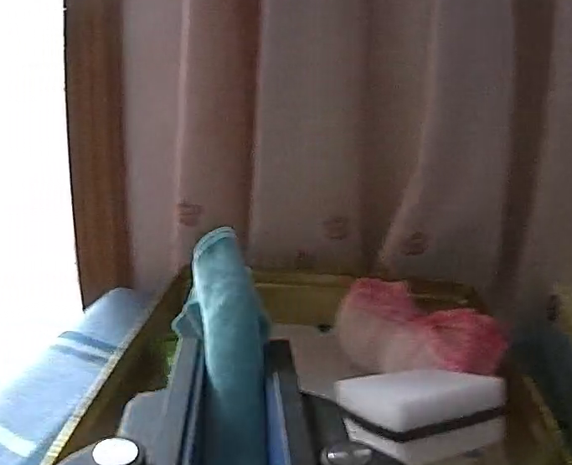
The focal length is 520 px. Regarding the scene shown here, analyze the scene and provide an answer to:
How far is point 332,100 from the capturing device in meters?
0.309

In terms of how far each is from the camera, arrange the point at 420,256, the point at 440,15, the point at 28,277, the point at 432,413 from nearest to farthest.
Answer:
the point at 432,413, the point at 440,15, the point at 420,256, the point at 28,277

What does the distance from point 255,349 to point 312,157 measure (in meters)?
0.225

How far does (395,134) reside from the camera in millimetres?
322

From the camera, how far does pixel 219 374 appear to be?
0.354ft

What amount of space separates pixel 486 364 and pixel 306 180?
0.163 metres

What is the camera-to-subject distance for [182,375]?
102mm

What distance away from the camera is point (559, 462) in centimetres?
16.8

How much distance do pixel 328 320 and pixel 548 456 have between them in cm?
18.2

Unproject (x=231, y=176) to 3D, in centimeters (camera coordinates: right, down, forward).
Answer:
(-3.6, -3.7, 33.7)

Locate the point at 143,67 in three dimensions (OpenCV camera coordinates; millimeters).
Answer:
(-110, -130, 377)

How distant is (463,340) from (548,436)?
0.070 m

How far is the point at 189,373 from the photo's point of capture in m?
0.103

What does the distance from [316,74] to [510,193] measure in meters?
0.148

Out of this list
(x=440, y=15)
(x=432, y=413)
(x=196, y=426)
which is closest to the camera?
(x=196, y=426)

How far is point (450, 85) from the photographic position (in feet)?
0.909

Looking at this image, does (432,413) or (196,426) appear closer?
(196,426)

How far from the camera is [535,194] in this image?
312 millimetres

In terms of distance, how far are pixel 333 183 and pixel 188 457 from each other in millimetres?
268

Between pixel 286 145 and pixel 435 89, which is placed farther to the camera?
pixel 286 145

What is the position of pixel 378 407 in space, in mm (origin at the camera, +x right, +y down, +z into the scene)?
(35, 64, 179)

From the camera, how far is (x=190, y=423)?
8.8 cm

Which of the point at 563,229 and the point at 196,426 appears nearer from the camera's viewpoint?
the point at 196,426
